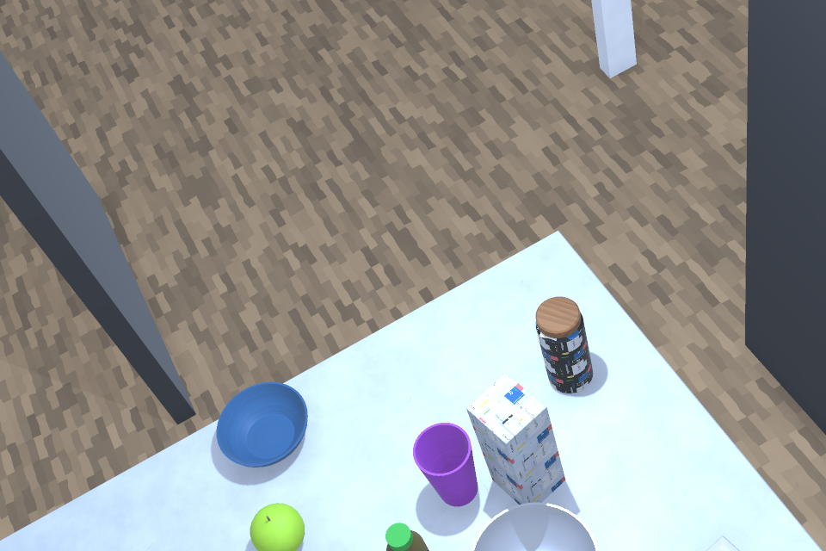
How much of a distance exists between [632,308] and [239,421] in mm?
1021

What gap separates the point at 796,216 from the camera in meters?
1.772

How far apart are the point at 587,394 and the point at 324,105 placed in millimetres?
1563

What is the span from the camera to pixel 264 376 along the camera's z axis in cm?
246.0

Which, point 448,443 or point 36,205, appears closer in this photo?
point 448,443

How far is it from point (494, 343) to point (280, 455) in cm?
33.1

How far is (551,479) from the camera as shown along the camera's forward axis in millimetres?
1441

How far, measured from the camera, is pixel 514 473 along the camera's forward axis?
1.371 metres

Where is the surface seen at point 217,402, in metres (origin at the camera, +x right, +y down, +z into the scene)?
(-0.413, 0.268, 2.448)

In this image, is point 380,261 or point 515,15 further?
point 515,15

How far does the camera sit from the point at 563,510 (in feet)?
4.554

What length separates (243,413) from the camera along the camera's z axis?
5.310 feet

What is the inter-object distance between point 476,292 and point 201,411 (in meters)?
0.971

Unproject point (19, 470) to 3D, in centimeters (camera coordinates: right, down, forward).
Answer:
(-83.3, 41.2, 245.7)

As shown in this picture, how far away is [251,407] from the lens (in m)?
1.623

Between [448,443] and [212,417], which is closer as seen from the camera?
[448,443]

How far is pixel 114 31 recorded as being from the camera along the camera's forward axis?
328.8 cm

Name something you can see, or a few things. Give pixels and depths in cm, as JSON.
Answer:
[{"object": "jar", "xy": [564, 344], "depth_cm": 144.4}, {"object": "box", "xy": [517, 441], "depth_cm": 132.4}]
